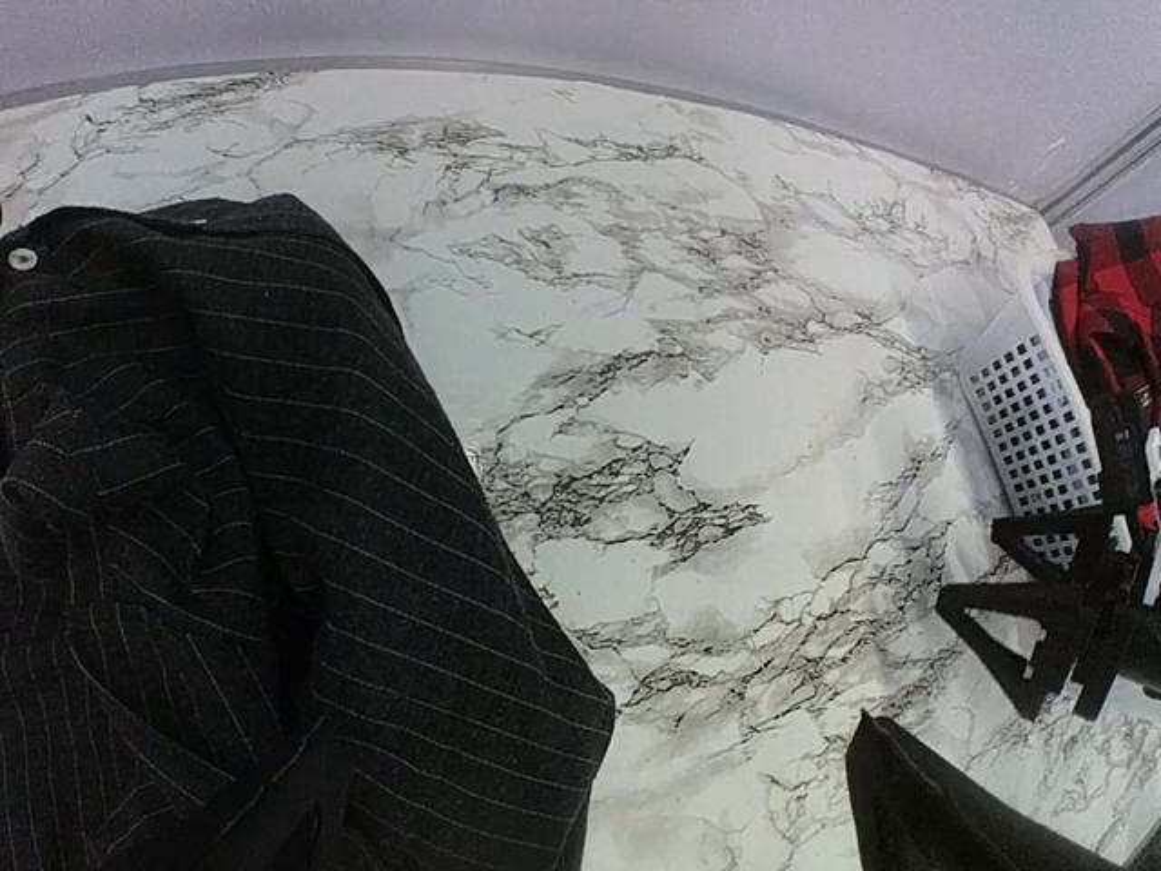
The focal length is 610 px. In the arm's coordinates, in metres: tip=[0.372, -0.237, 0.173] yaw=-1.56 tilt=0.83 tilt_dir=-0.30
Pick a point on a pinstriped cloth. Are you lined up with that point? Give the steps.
Pinstriped cloth: pixel (251, 539)
Going straight down, the gripper lands at: (504, 719)
Gap right in the picture ~ -0.079 m
Gap up in the picture ~ 0.049 m
Picture right, in the arm's axes = (cos(yaw), sin(yaw)) = (cos(-1.56), sin(-1.56)) = (0.011, -1.000)
Picture up, in the arm's axes = (-sin(yaw), cos(yaw)) = (1.000, 0.011)
Move = gap right * picture right + gap up * picture up = -0.079 * (0.011, -1.000) + 0.049 * (1.000, 0.011) = (0.048, 0.080) m
Goal = tip + move = (0.372, -0.237) + (0.048, 0.080) = (0.420, -0.157) m
Length of the move = sqrt(0.048**2 + 0.080**2) = 0.093 m
Lined up (within 0.02 m)? 0.093 >= 0.02, so no
